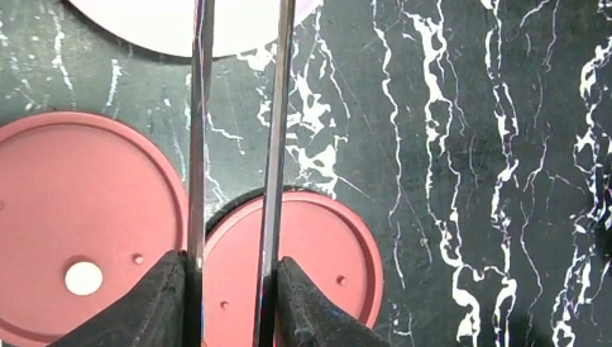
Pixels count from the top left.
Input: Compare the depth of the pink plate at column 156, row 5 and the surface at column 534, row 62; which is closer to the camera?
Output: pink plate at column 156, row 5
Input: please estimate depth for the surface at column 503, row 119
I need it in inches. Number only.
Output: 17.6
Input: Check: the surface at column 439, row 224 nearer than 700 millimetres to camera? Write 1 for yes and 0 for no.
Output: 1
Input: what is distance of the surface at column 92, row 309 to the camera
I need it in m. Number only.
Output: 0.324
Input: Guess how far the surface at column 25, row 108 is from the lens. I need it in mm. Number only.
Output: 297
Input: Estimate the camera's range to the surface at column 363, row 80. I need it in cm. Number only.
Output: 38.9
